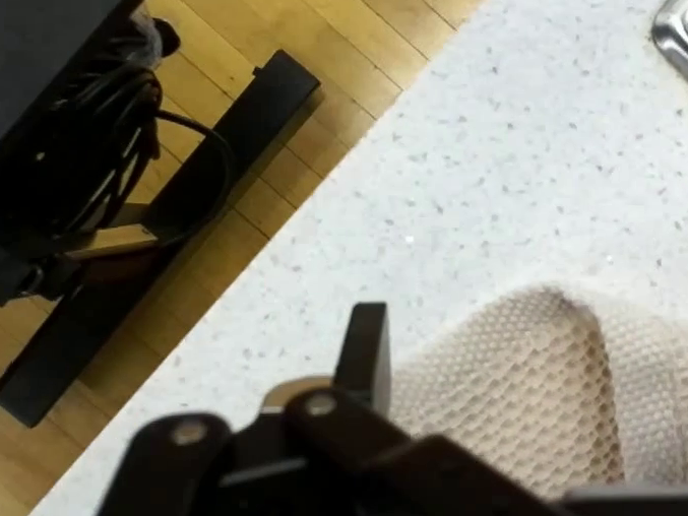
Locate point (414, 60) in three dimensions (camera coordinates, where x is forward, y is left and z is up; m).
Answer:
(1.087, -0.104, 0.292)

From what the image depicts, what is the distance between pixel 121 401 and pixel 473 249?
1.02 meters

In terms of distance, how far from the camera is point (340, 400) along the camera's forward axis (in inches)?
4.53

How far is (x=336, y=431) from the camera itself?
4.21 inches

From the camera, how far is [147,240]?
0.53 m

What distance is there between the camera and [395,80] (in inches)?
42.98

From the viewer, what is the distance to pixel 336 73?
43.38 inches

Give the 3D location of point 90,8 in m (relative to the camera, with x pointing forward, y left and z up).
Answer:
(0.320, 0.102, 0.102)

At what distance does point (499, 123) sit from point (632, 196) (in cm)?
4.8

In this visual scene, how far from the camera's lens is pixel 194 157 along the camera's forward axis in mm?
1072

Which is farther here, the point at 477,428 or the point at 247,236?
the point at 247,236

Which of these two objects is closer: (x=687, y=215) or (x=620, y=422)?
(x=620, y=422)

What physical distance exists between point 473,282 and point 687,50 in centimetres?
9.9

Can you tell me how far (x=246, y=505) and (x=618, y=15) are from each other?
187 millimetres

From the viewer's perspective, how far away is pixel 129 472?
4.05 inches

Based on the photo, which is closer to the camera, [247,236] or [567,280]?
[567,280]

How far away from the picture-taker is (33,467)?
3.861 ft

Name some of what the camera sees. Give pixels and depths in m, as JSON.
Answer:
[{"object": "cloth", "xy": [525, 394], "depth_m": 0.226}]
